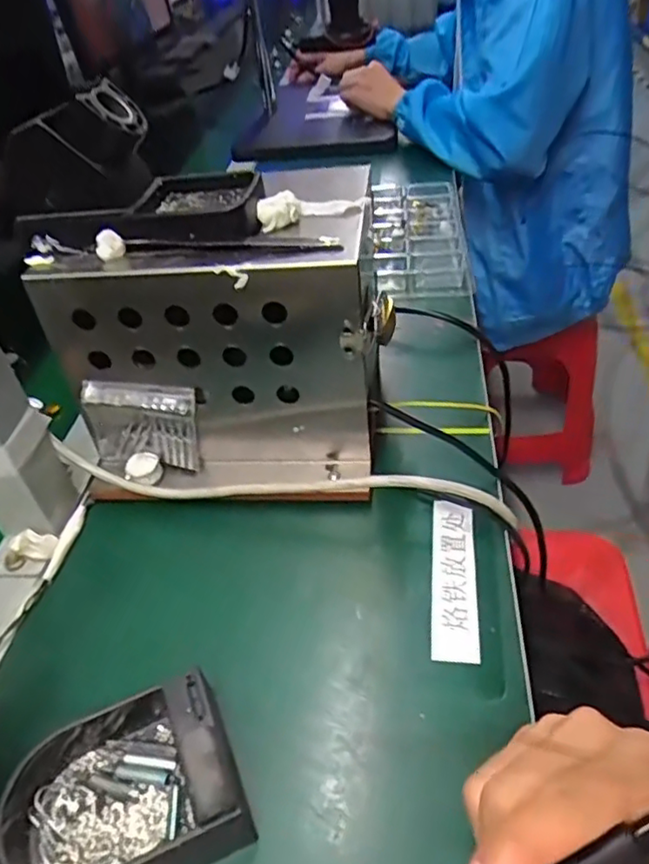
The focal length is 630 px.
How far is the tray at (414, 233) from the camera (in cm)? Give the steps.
Edges: (420, 183), (420, 298)
Real span ≈ 13.2 cm
Apparent span = 298 − 183 = 115 px
Depth = focal length × real span ÷ apparent span = 630 × 13.2 ÷ 115 = 72.3 cm
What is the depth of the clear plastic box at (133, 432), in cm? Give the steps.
Edges: (87, 424), (197, 424)
Real span ≈ 7.5 cm
Apparent span = 197 − 87 = 110 px
Depth = focal length × real span ÷ apparent span = 630 × 7.5 ÷ 110 = 43.0 cm
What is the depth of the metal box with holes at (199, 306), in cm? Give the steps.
Edges: (26, 290), (377, 290)
Real span ≈ 23.7 cm
Apparent span = 377 − 26 = 351 px
Depth = focal length × real span ÷ apparent span = 630 × 23.7 ÷ 351 = 42.5 cm
